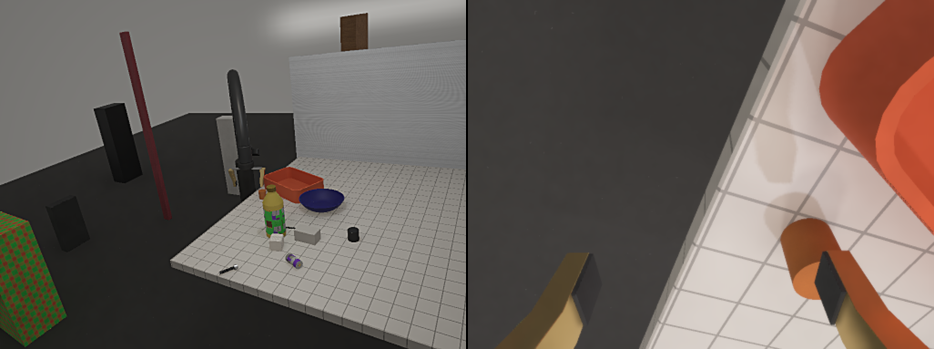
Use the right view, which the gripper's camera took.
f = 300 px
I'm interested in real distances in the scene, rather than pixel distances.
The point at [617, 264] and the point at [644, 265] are 11.5 centimetres apart.
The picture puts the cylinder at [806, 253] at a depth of 15.9 centimetres.
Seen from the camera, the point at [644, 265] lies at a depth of 125.4 centimetres.
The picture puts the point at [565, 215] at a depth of 112.1 centimetres.
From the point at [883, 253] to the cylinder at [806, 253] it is 7.1 centimetres.
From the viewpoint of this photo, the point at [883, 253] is 19.3 centimetres away.
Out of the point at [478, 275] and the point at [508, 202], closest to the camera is the point at [508, 202].
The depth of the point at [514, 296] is 138.8 centimetres.
